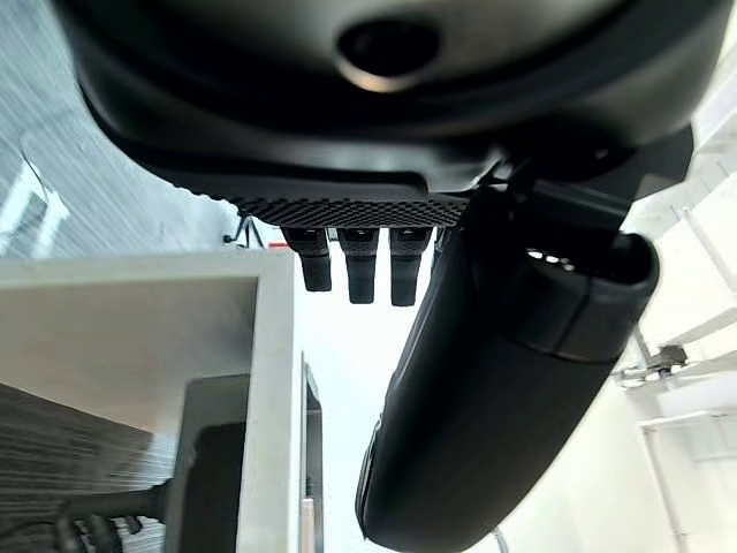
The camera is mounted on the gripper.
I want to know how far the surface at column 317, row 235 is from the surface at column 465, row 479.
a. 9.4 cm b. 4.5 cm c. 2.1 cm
a
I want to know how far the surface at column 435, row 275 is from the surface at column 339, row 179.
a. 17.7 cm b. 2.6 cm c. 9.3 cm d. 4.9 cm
b
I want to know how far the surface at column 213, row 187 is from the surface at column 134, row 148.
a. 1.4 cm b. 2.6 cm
a
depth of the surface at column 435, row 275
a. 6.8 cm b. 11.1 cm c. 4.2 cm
a
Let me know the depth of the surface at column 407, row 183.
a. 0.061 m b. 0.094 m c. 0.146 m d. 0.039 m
a
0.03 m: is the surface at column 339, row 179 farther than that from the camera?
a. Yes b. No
a
